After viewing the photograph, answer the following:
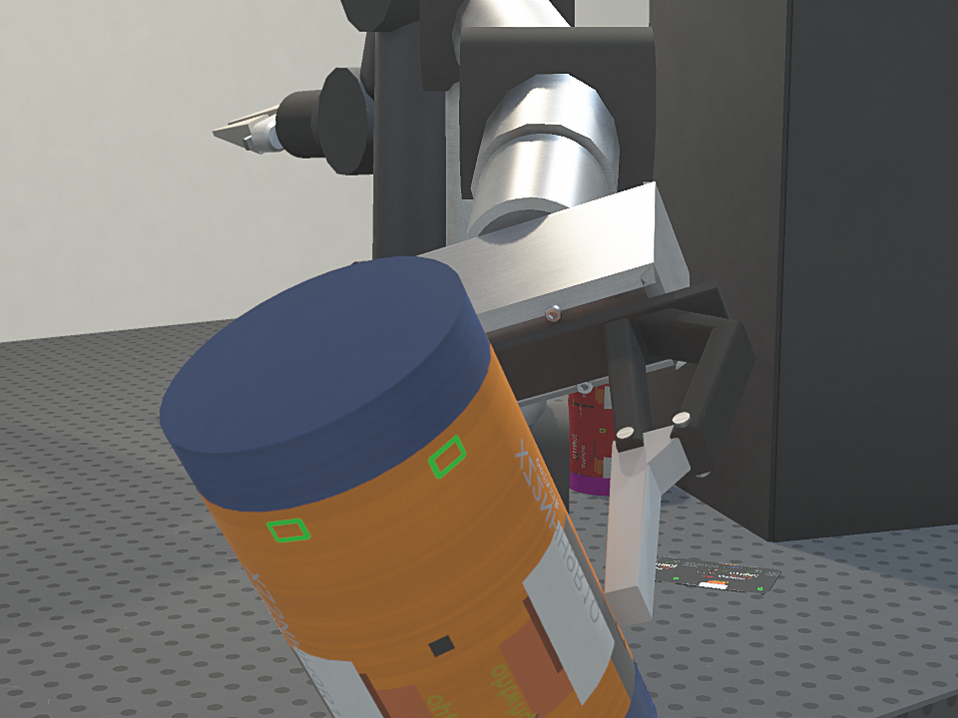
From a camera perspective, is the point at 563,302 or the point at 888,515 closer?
the point at 563,302

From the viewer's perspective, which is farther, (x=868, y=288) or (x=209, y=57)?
(x=209, y=57)

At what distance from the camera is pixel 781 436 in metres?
1.140

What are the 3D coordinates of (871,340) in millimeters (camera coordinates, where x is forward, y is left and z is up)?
(1149, -288, 14)

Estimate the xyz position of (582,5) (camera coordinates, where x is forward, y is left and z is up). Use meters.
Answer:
(4.051, -0.267, 0.914)

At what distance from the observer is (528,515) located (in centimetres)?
32.6

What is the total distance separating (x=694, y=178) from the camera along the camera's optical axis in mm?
1243

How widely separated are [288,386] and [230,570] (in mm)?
802

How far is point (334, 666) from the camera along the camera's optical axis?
0.329 m

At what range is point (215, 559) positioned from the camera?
111.5cm

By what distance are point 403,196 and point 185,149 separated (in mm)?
2449

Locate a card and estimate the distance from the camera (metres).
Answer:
(716, 575), 1.078 metres

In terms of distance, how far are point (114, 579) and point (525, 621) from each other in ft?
2.607

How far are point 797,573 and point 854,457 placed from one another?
4.84 inches

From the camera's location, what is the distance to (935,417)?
1177 millimetres

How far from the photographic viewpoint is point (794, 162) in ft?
3.622

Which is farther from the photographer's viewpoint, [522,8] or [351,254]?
[351,254]

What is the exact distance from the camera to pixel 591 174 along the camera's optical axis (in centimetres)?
54.8
